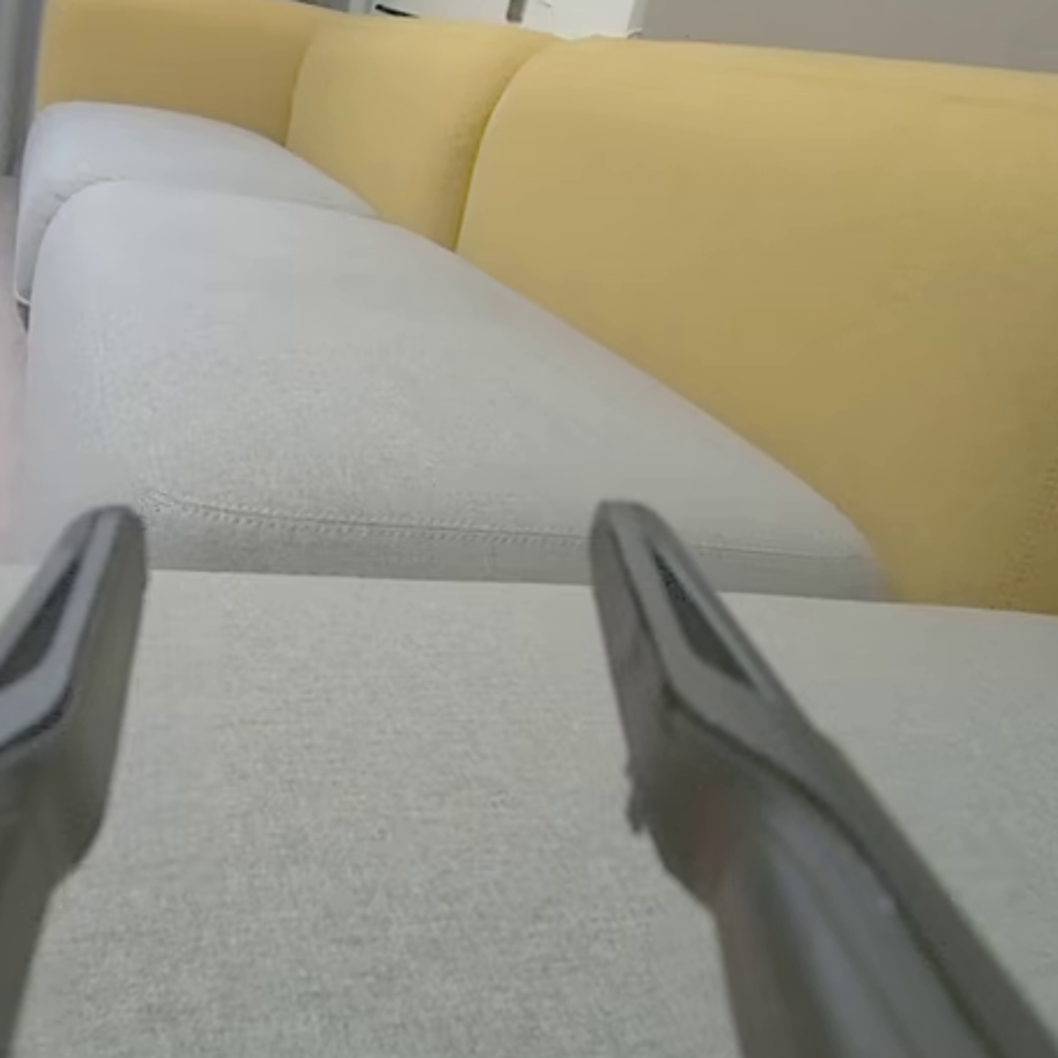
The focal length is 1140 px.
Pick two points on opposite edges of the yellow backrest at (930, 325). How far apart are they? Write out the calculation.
Actual span ~ 40.6 cm
Edge pixels: (885, 563), (979, 70)
Apparent span = sqrt((979 - 885)**2 + (563 - 70)**2) = 502 px
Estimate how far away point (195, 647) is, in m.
0.40
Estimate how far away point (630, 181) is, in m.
1.28
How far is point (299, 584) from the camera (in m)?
0.46
